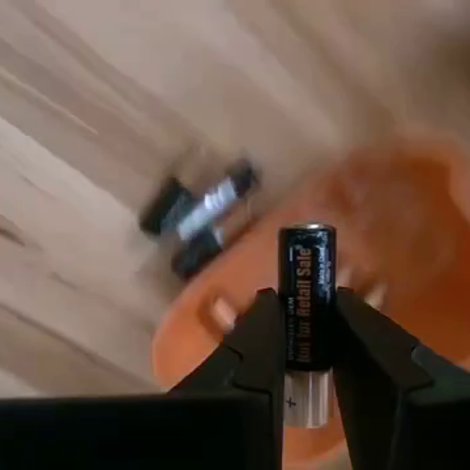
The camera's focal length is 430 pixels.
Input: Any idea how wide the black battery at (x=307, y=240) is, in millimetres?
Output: 12
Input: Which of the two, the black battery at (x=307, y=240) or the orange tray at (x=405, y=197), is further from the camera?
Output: orange tray
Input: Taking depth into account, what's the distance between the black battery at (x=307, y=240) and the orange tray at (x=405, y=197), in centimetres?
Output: 14
